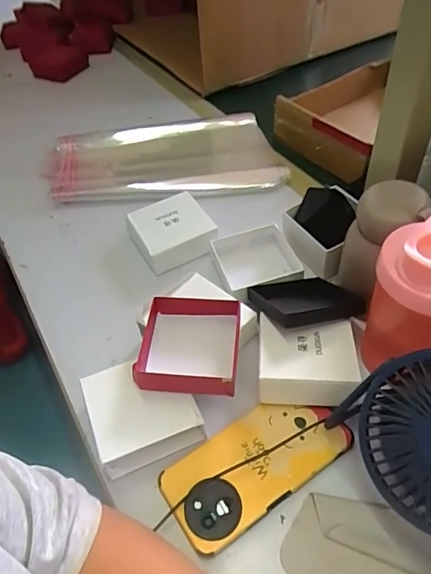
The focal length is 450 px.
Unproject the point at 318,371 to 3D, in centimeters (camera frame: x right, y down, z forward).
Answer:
(9.2, 7.5, 40.0)

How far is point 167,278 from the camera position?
0.580 m

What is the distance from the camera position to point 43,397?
57.79 inches

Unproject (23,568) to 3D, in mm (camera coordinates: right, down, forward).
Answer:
(-116, 170, 271)

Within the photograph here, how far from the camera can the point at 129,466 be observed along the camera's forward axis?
15.84 inches

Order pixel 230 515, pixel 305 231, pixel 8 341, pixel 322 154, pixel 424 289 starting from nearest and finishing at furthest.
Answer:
pixel 424 289 < pixel 230 515 < pixel 305 231 < pixel 322 154 < pixel 8 341

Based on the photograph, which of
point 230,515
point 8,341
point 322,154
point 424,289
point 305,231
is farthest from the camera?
point 8,341

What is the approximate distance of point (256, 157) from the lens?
2.336 ft

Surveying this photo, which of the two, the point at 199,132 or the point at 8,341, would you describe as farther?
the point at 8,341

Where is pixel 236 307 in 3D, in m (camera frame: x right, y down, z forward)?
(0.021, 0.020, 0.441)

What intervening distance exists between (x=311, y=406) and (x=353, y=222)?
190mm

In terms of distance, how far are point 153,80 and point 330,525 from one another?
0.832 meters

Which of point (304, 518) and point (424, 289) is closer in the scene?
point (424, 289)

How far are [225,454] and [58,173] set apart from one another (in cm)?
54.6

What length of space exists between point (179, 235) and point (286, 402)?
0.827ft

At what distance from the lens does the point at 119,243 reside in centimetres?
61.6

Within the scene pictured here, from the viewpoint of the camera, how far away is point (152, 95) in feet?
2.965

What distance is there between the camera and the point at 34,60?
1.053 m

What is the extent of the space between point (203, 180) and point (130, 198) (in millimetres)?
111

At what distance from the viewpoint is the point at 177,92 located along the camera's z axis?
86.8 centimetres

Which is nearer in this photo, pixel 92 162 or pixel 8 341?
pixel 92 162

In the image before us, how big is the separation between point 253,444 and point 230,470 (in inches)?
1.25

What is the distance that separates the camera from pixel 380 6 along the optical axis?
104.1cm
